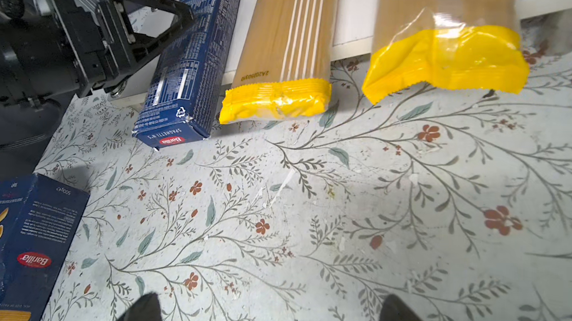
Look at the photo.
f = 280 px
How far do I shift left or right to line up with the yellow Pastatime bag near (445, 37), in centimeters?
9.8 cm right
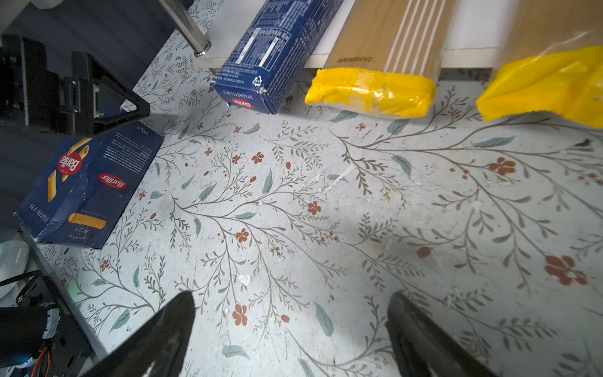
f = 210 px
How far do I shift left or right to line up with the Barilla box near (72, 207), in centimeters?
29.4 cm left
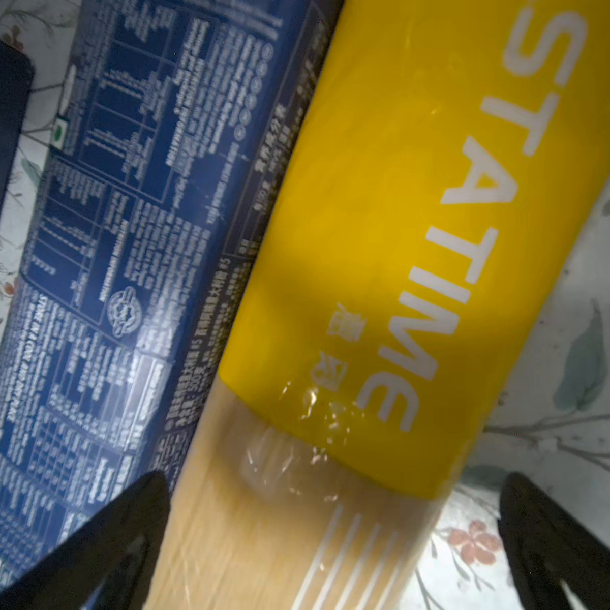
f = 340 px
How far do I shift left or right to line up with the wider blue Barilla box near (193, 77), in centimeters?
3.9 cm left
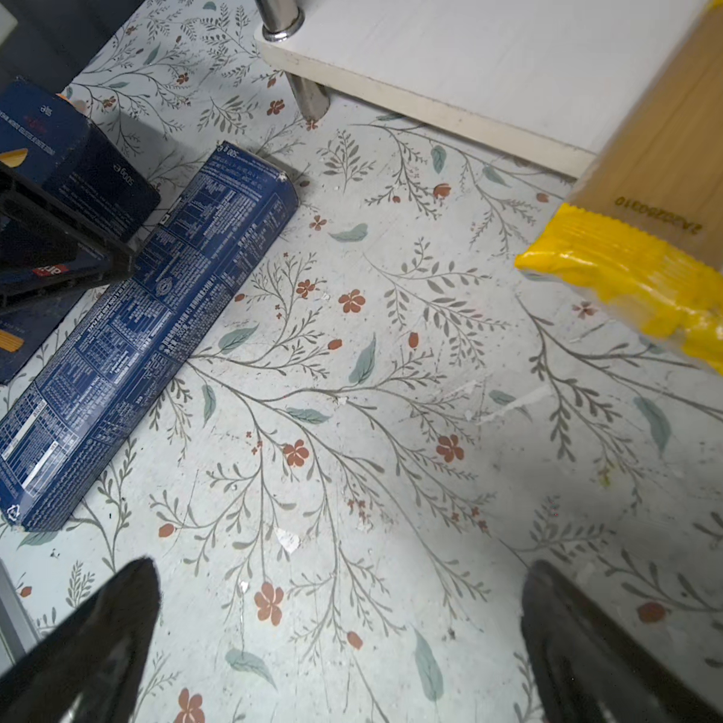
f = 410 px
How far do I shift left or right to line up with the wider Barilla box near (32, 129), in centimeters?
23.3 cm left
